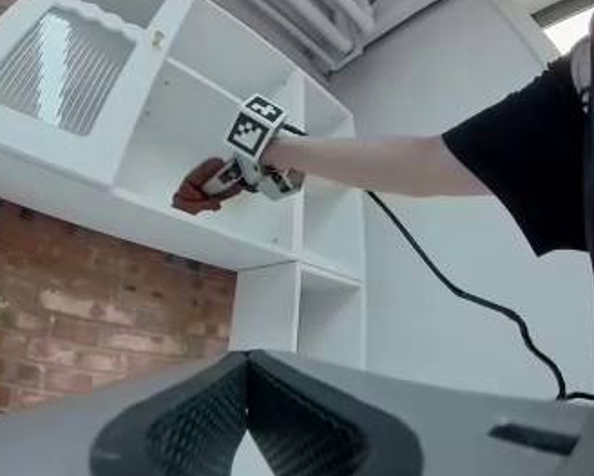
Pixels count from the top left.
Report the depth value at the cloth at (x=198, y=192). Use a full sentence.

The distance from the camera to the cloth at (x=198, y=192) is 47.6 cm.

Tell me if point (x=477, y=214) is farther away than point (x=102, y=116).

Yes

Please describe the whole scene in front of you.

A white cabinet with open shelves and a ribbed-glass door stands against a wall, with red brickwork to the lower left and pale pipes overhead. From the right, an arm in a black short sleeve holds a marker-covered device with a black cable, and a reddish-brown, soft-looking item is at its end. Dark textured gripper jaws show at the bottom of the view.

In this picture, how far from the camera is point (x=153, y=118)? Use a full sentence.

The distance between the lens and point (x=153, y=118) is 60.1 cm.

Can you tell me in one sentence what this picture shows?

A person's arm reaches toward an open white cabinet with a hand-held device covered in black-and-white markers, which has a reddish-brown, cloth-like item at its end.

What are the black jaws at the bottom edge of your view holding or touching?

I can't see anything held between them.

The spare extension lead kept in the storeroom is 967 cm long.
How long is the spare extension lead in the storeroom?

It is 967 cm long.

